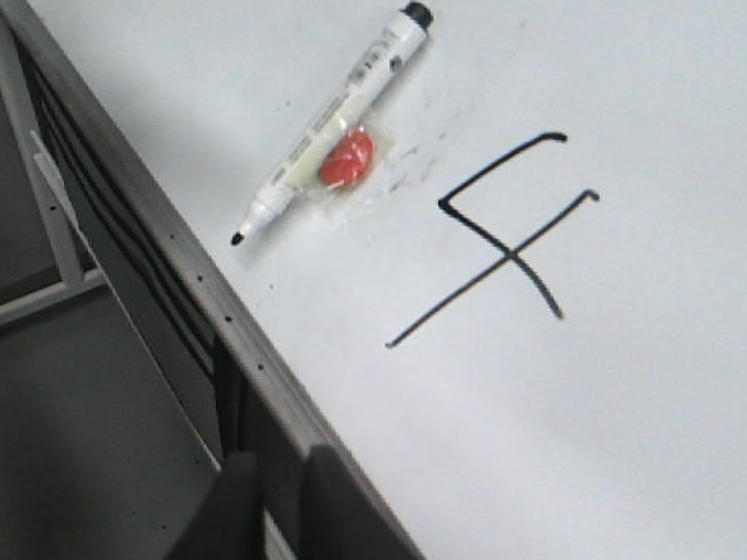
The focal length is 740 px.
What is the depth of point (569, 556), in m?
0.26
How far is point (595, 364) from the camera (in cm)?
26.3
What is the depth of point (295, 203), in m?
0.35
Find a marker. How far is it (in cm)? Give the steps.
Position in the image: (405, 34)
Edge pixels: (234, 244), (426, 8)
Size in pixels = sqrt((426 - 234)**2 + (244 - 8)**2) = 304 px
Real size ~ 12.9 cm
Depth = focal length * real size / size in pixels = 740 * 12.9 / 304 = 31.4 cm
